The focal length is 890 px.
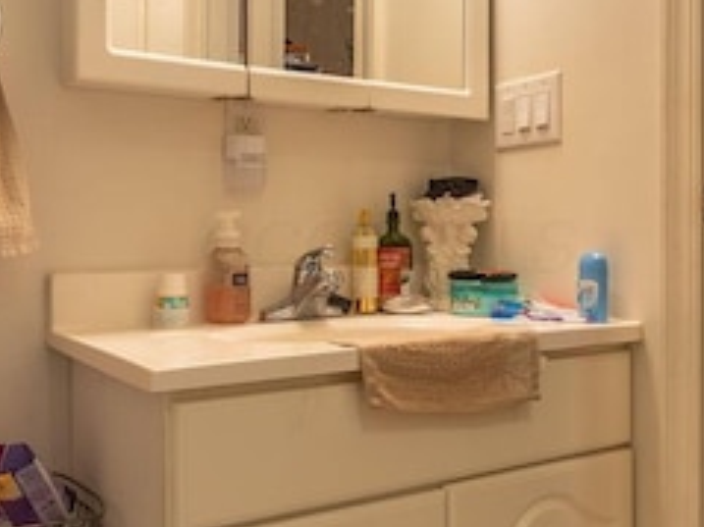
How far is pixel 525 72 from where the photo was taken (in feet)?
5.42

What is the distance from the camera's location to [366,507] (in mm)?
1196

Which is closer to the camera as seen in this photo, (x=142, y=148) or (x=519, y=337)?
(x=519, y=337)

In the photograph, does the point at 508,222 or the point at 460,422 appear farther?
the point at 508,222

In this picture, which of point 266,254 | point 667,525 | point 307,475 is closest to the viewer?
point 307,475

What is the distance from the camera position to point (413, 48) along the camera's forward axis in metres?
1.72

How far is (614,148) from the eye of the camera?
4.76ft

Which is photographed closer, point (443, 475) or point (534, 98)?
point (443, 475)

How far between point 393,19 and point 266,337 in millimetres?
691

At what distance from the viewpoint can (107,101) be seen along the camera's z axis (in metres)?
1.50

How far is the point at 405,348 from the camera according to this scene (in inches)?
46.9

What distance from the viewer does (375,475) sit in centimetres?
120

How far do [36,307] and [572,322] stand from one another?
867 millimetres

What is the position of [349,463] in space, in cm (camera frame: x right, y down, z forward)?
(0, 26, 118)

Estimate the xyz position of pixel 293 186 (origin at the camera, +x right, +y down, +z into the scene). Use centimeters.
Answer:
(-11, -14, 167)

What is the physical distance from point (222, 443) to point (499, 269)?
0.79 m

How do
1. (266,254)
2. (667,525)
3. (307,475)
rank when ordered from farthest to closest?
1. (266,254)
2. (667,525)
3. (307,475)

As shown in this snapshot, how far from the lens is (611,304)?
1462 millimetres

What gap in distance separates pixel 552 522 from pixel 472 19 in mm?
938

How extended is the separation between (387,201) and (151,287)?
50 cm

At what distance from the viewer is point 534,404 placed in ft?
4.40

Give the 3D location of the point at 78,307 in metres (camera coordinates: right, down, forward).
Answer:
(-0.44, 0.07, 1.46)

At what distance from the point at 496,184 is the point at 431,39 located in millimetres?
308
